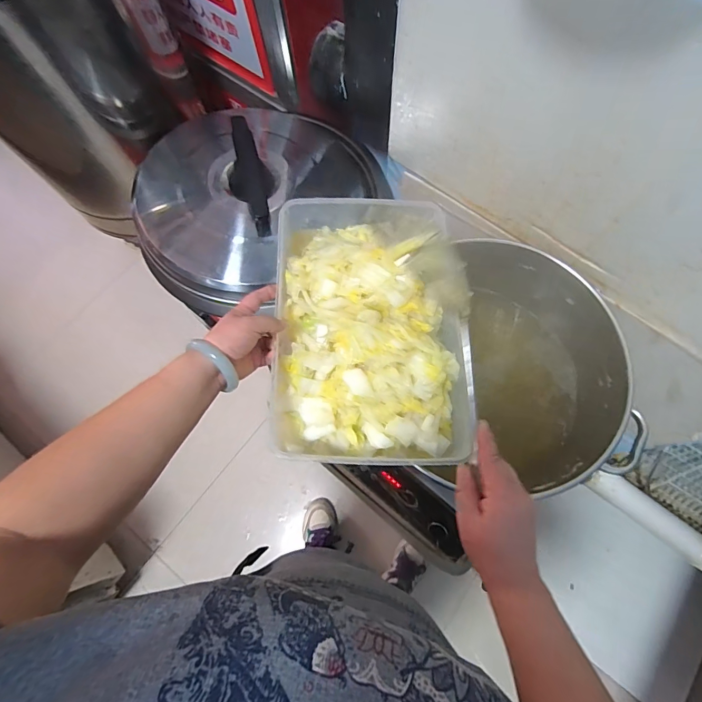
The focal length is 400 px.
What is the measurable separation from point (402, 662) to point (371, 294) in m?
0.388

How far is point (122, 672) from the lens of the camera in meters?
0.198

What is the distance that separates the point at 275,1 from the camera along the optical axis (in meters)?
0.676

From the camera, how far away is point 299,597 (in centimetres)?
26.0

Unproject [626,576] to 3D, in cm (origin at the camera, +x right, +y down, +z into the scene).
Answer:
(81.5, 66.3, 118.0)

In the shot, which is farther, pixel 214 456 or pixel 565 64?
pixel 214 456

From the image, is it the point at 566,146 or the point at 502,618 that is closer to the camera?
the point at 502,618

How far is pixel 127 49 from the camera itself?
73.6 centimetres

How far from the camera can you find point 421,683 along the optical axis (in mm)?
229

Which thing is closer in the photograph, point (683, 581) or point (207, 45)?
point (207, 45)

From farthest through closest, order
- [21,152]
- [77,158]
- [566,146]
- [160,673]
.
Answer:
1. [77,158]
2. [21,152]
3. [566,146]
4. [160,673]

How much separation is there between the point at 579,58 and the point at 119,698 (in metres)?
0.668

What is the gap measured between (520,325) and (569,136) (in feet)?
1.143

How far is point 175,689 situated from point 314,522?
1125mm

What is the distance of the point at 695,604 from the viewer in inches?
45.53

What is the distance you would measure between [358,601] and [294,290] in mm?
357

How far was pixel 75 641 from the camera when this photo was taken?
20.8 centimetres

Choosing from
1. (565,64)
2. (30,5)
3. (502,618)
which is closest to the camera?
(502,618)

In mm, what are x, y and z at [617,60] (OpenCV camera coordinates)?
(301, -328, 426)

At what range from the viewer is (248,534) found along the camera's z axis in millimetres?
1335

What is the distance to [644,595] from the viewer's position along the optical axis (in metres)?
1.163

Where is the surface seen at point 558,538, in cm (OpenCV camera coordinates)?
(64.5, 57.9, 124.5)

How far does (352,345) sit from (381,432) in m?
0.117
